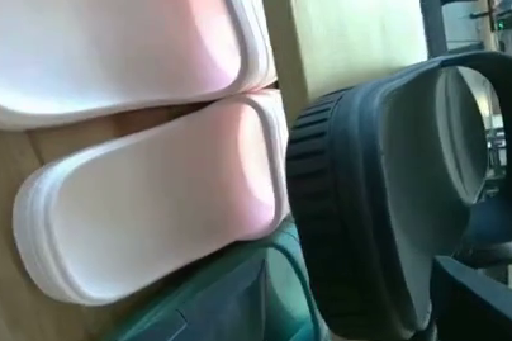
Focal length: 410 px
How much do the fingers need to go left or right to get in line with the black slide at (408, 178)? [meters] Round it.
Right by 0.03 m
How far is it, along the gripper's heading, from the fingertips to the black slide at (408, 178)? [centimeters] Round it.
6 cm
